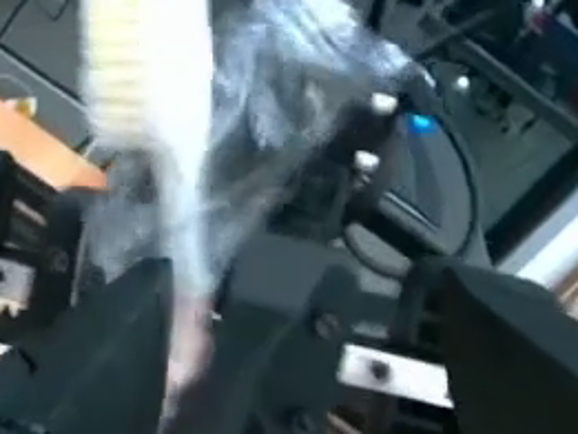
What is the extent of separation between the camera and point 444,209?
1.13 m

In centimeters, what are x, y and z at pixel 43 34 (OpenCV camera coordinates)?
(-93.8, -69.5, 262.6)

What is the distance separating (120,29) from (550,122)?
373.9 cm

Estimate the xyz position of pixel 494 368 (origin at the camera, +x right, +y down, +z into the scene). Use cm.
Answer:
(2.5, 1.8, 9.0)

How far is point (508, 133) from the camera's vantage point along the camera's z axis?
3.66 meters

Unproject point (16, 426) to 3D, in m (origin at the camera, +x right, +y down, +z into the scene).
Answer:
(-0.022, 0.017, 0.058)

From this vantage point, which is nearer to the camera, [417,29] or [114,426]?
[114,426]

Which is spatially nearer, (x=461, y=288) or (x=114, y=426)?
(x=114, y=426)

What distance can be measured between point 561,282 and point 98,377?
3.60m

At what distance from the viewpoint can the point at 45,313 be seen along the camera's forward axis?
0.18 m

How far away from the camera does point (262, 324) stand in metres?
0.15

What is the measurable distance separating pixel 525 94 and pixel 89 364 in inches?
146.64

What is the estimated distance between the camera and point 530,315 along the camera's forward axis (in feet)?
0.29

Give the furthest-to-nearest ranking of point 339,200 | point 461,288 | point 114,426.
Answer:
point 339,200 → point 461,288 → point 114,426

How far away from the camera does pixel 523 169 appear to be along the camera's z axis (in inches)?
145.60

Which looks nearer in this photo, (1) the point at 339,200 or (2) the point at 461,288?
(2) the point at 461,288

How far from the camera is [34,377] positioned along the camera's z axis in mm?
67

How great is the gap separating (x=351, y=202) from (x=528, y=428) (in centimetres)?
13.0

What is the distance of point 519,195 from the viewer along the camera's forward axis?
12.258ft

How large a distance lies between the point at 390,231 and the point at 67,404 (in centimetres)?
98.0

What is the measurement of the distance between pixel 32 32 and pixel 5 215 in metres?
2.67

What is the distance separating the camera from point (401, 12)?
383mm

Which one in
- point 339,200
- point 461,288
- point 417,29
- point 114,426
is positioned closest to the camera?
point 114,426
